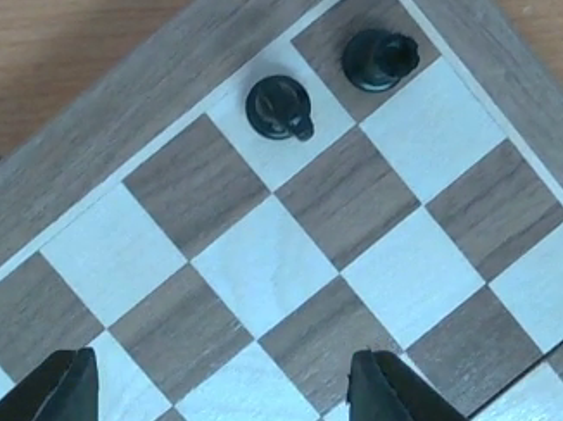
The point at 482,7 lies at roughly 189 mm from the camera.
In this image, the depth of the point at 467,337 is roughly 204 mm.
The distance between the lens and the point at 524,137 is 196 mm.
